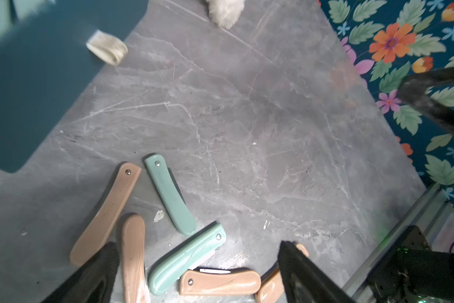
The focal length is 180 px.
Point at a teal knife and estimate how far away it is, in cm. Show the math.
Position in the image: (183, 219)
Edge pixels: (151, 156), (191, 234)
Size in the image = sqrt((191 - 151)**2 + (234 - 156)**2) = 88 px
Actual size ~ 9.8 cm
Distance = focal length * actual size / size in the image = 180 * 9.8 / 88 = 20.0 cm
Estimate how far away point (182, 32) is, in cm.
31.6
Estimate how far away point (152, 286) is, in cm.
18.0
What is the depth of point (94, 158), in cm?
20.1
